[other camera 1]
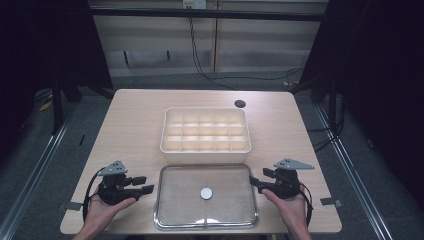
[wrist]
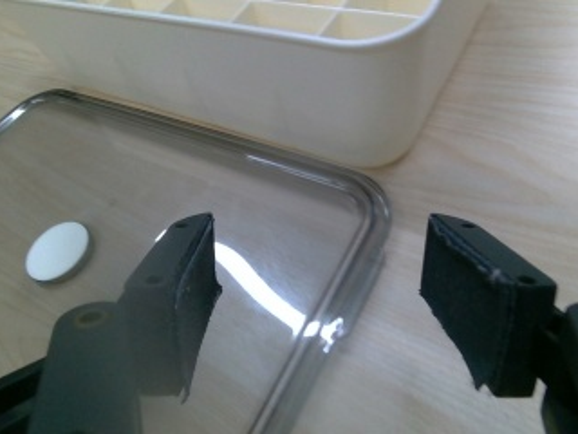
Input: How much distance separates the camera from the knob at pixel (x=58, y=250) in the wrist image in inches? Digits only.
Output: 8.0
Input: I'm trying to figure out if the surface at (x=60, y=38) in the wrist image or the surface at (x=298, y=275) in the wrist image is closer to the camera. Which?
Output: surface at (x=298, y=275) in the wrist image
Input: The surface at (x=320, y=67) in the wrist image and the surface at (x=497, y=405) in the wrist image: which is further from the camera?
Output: surface at (x=320, y=67) in the wrist image
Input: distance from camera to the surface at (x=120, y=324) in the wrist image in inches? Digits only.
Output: 2.5
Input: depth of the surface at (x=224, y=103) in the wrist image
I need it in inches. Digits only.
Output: 8.4
